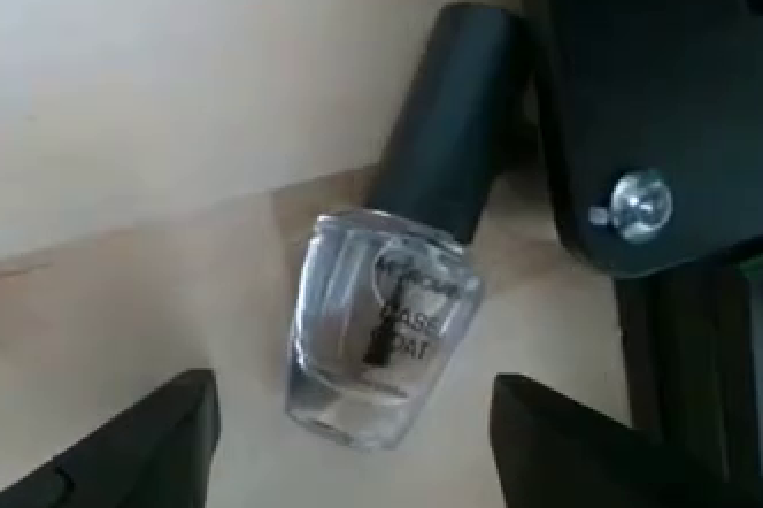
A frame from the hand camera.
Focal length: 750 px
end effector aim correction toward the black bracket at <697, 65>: 4.8 cm right, 4.7 cm up
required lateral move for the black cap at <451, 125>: Right
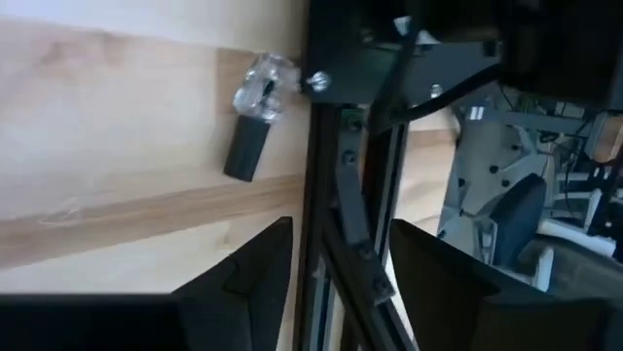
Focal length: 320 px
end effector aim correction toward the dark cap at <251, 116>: 3.9 cm left, 3.0 cm up
